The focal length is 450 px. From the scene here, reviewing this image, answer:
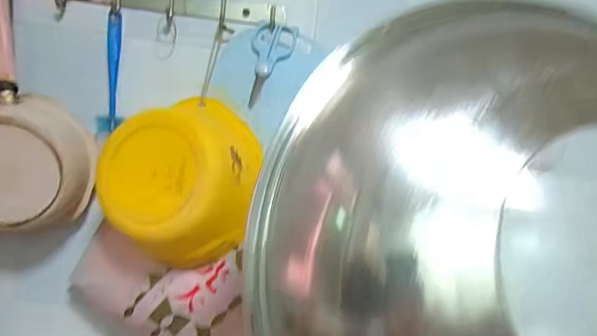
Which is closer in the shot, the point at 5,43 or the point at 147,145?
the point at 147,145

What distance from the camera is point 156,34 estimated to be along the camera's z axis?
717 millimetres

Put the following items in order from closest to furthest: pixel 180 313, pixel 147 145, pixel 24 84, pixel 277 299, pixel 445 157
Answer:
1. pixel 277 299
2. pixel 445 157
3. pixel 147 145
4. pixel 180 313
5. pixel 24 84

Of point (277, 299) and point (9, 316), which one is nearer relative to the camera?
point (277, 299)

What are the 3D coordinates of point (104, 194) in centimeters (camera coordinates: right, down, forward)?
(-23.6, 3.2, 54.3)

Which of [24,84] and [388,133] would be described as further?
[24,84]

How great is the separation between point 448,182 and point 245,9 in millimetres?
458

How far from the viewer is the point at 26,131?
59.1 centimetres

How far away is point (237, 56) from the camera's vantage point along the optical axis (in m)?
0.700

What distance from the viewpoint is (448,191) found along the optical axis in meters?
0.461

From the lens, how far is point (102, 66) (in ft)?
2.399

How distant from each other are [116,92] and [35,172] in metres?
0.183

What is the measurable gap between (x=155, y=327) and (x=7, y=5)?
53.0 centimetres

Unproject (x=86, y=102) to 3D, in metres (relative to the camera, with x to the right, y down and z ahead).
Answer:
(-0.352, -0.108, 0.739)

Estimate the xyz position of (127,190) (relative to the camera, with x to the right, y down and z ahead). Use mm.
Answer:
(-204, 27, 534)

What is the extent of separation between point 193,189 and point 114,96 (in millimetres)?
288

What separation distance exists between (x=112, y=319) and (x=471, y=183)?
54.5 centimetres

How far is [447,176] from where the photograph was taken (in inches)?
18.22

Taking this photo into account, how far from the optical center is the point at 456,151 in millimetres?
471

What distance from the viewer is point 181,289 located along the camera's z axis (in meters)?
0.636

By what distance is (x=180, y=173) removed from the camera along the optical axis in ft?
1.752

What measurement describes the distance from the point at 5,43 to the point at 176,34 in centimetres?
25.1

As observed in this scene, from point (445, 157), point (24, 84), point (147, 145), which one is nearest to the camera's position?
point (445, 157)
